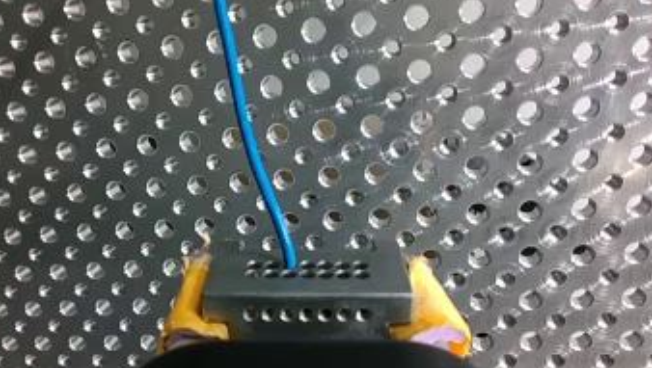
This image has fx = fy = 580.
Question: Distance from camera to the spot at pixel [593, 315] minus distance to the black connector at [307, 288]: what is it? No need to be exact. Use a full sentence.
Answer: Subtracting the depth of the black connector at [307, 288] from that of the spot at pixel [593, 315] gives 14 cm.

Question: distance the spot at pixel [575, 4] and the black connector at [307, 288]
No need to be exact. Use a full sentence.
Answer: The Euclidean distance from the spot at pixel [575, 4] to the black connector at [307, 288] measures 16 cm.

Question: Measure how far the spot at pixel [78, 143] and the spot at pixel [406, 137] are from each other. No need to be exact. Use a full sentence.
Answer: Measured in 3D, the distance from the spot at pixel [78, 143] to the spot at pixel [406, 137] is 15 cm.

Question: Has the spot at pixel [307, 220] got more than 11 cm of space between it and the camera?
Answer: yes

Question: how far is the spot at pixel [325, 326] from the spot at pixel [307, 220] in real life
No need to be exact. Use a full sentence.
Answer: The Euclidean distance from the spot at pixel [307, 220] to the spot at pixel [325, 326] measures 14 cm.

